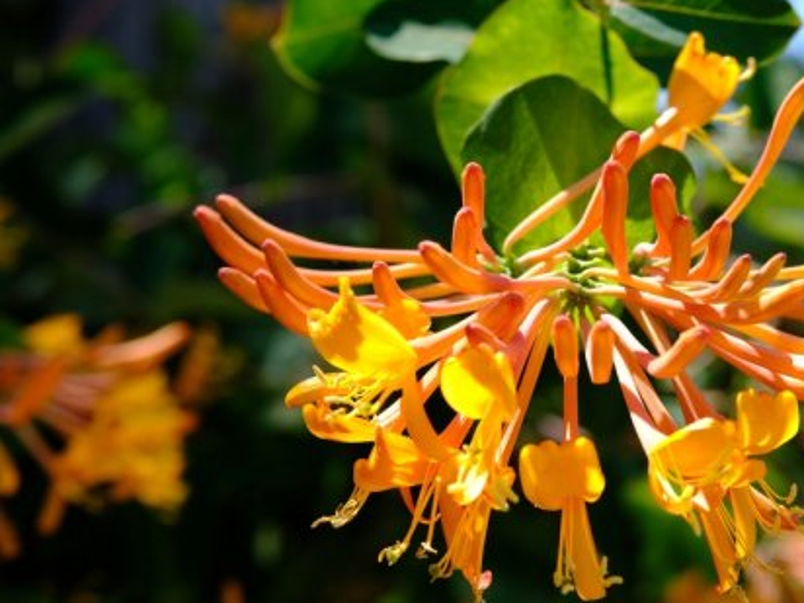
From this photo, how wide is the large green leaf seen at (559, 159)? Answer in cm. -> 3.7 cm
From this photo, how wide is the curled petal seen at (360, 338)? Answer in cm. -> 0.9 cm
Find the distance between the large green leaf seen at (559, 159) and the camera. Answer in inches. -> 13.5 in
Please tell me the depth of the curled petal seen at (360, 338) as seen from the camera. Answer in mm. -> 291 mm
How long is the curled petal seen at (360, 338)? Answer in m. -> 0.016 m
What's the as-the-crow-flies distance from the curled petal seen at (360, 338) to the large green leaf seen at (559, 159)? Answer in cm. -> 6.6 cm
